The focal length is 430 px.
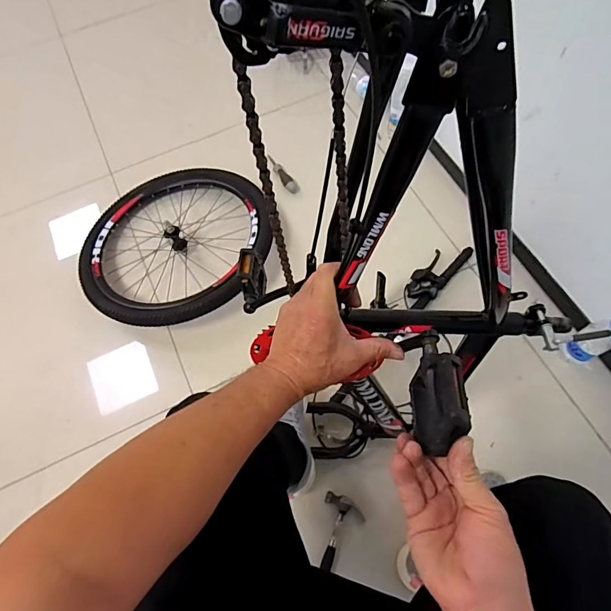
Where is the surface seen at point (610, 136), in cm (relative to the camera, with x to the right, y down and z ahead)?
(57.4, -31.9, 80.9)

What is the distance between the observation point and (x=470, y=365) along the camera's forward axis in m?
0.634

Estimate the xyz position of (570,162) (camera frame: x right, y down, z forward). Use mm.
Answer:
(556, -301, 901)

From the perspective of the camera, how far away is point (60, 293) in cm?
115.0

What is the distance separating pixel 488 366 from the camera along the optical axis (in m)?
0.984

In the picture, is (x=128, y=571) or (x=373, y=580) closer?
(x=128, y=571)

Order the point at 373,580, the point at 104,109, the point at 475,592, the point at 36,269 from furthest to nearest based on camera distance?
the point at 104,109
the point at 36,269
the point at 373,580
the point at 475,592

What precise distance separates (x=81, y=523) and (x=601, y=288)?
1063mm

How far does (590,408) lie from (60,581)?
112.8 cm

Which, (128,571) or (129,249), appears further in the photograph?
(129,249)

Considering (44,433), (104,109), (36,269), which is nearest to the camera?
(44,433)

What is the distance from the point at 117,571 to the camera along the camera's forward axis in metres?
0.252

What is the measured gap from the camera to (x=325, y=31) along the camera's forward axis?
0.638ft

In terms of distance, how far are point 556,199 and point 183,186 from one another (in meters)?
1.003

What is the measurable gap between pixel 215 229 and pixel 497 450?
0.913 m

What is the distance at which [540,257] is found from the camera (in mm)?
1072

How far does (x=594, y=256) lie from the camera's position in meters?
0.938

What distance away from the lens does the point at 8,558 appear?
0.759 feet

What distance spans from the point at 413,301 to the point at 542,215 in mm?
360

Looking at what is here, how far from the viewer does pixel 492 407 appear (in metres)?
0.975

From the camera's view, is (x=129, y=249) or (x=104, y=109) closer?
(x=129, y=249)

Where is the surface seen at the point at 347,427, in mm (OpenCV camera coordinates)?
(97, 279, 989)

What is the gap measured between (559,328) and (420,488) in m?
0.318
